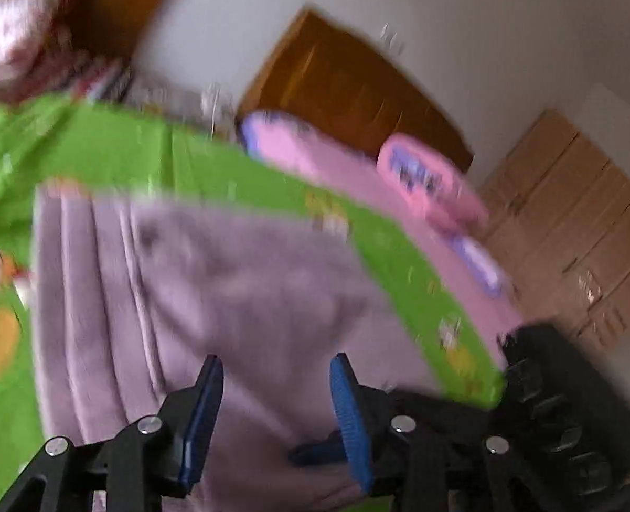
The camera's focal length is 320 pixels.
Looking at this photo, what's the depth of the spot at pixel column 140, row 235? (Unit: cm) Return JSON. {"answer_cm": 16.4}
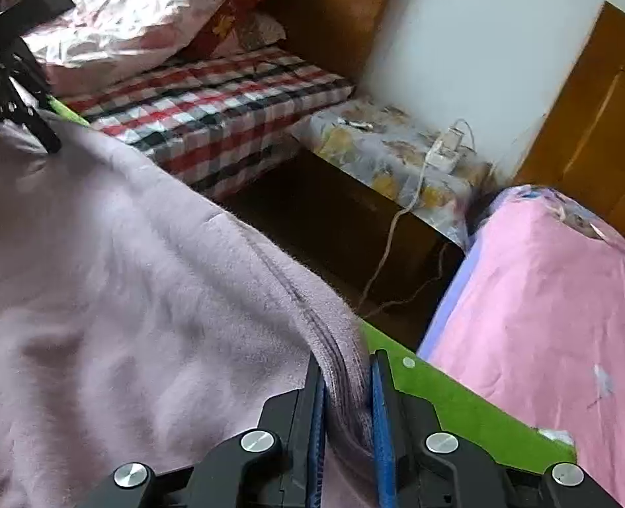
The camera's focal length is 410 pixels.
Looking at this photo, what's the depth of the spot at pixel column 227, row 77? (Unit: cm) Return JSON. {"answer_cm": 109.0}
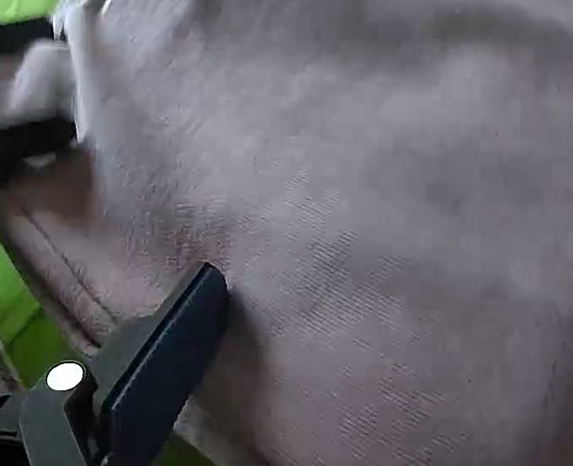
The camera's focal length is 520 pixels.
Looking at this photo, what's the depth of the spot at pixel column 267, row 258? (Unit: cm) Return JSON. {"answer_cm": 12.3}
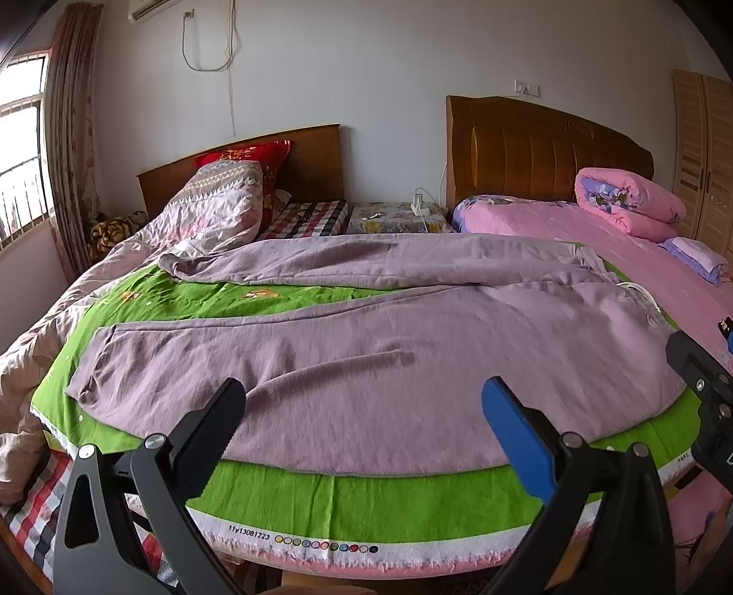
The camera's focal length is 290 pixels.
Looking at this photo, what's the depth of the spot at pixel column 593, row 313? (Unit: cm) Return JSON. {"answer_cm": 31.2}
